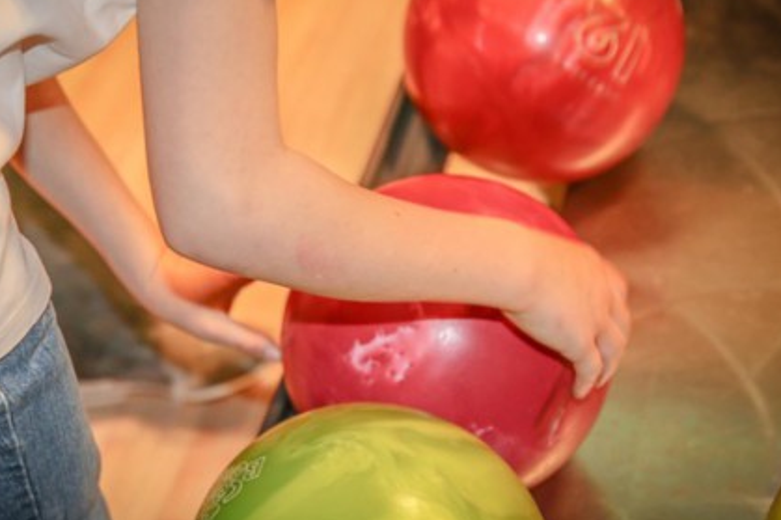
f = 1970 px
Find the true width of the red bowling ball located at (446, 349). Measure in cm. Approximately 21.1 cm.
Estimate how far from the lens the green bowling ball located at (369, 504) is. Measure in cm. It's about 111.7 cm away.
